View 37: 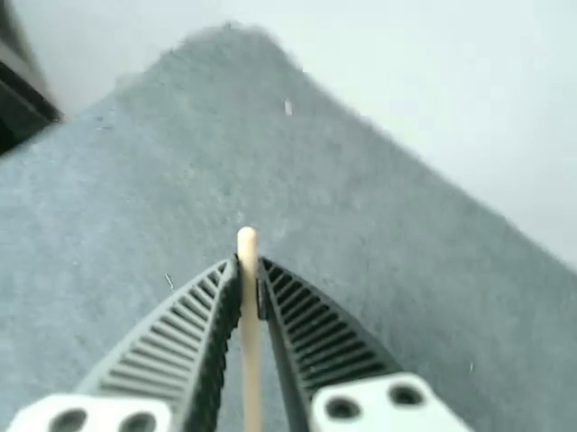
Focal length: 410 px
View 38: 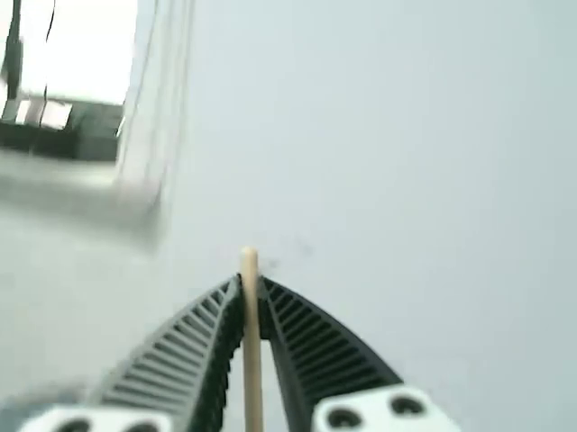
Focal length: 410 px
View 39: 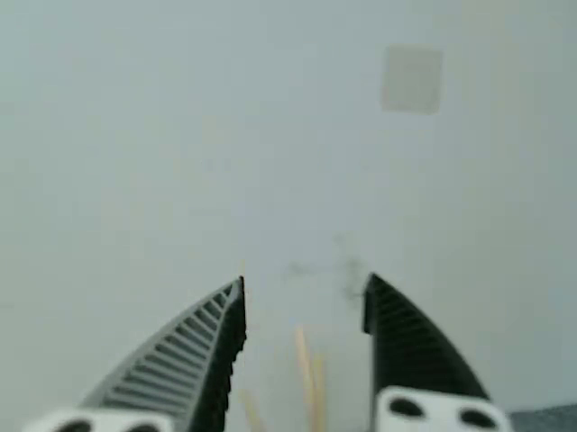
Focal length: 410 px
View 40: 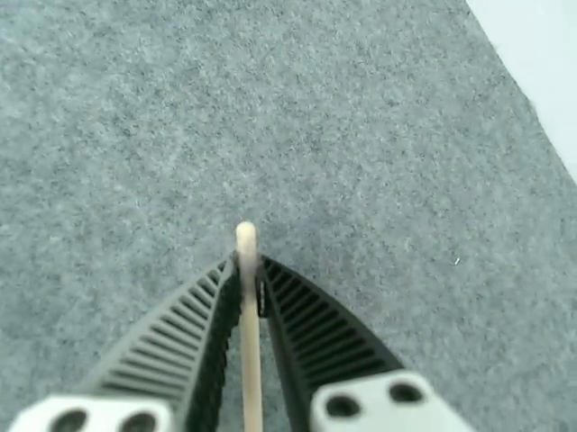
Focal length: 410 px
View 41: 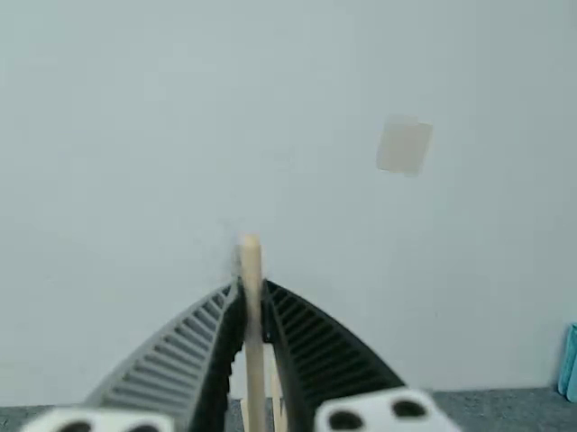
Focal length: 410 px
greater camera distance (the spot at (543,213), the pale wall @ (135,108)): spot at (543,213)
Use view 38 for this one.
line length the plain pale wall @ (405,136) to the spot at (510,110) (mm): 87
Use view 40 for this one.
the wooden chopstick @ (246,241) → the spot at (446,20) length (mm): 243
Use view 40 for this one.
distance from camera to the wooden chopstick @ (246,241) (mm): 138
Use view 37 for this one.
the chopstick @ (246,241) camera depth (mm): 129
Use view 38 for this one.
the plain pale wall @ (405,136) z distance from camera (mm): 372
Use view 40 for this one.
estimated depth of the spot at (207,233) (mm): 175
